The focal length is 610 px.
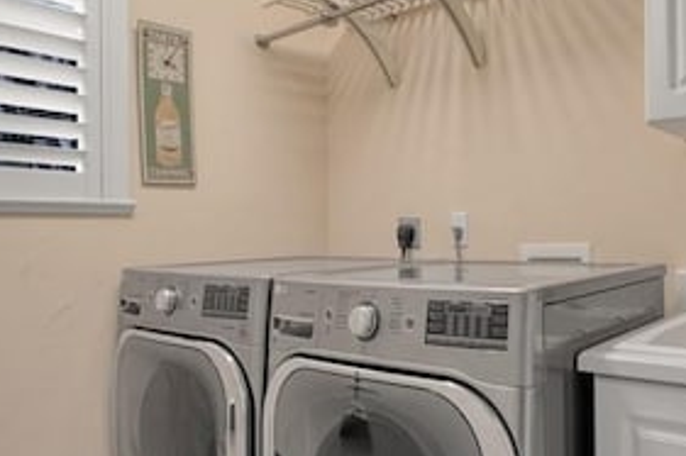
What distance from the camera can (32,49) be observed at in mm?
2024

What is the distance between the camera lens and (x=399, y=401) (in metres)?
1.24

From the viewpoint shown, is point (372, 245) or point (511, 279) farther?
point (372, 245)

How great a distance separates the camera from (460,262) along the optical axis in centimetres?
204

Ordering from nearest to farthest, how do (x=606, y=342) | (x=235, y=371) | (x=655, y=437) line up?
1. (x=655, y=437)
2. (x=606, y=342)
3. (x=235, y=371)

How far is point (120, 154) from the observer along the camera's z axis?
219cm

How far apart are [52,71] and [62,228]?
46 centimetres

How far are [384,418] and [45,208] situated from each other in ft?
4.11

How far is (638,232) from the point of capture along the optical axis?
1.71m

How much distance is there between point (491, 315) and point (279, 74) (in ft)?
5.77

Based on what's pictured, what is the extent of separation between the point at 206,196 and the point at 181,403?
79 centimetres

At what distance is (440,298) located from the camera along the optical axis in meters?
1.20

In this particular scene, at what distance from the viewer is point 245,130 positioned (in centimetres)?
252

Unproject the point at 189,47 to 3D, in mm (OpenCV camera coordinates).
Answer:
(-488, -632, 2354)

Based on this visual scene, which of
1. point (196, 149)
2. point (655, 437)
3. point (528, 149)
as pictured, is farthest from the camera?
point (196, 149)

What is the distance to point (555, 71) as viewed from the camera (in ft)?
6.28

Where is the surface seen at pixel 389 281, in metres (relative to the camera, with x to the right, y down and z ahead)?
(0.12, 0.12, 1.35)

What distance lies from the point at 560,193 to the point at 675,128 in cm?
51

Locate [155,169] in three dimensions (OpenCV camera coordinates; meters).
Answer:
(-0.57, -0.20, 2.27)

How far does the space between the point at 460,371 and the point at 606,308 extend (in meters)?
0.42

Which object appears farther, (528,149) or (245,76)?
(245,76)

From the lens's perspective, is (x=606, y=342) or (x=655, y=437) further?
(x=606, y=342)

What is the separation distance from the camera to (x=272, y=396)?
152cm
